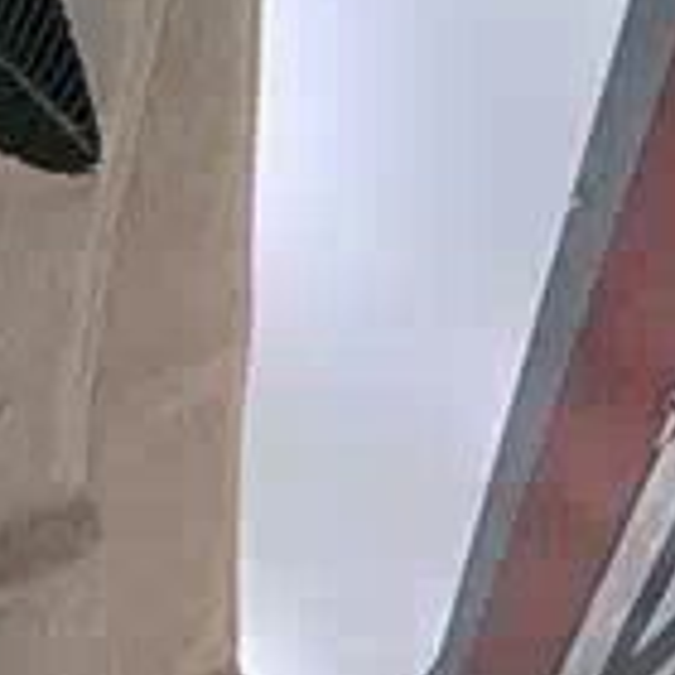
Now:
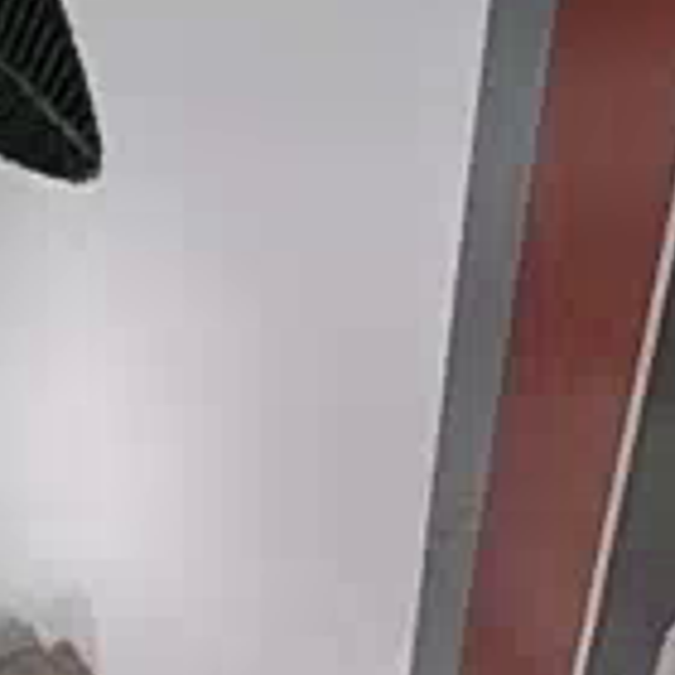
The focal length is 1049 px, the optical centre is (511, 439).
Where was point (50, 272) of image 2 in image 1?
out of view
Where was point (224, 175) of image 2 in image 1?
out of view
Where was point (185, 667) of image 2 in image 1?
out of view
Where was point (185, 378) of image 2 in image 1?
out of view
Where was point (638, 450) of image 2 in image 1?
out of view
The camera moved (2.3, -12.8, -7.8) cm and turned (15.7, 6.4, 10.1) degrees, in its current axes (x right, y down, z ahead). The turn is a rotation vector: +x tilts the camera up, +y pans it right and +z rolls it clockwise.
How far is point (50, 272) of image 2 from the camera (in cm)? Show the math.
In image 1: out of view, so can't triangulate
Estimated depth: about 31.1 cm
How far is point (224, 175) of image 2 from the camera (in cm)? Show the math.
In image 1: out of view, so can't triangulate
Estimated depth: about 34.6 cm
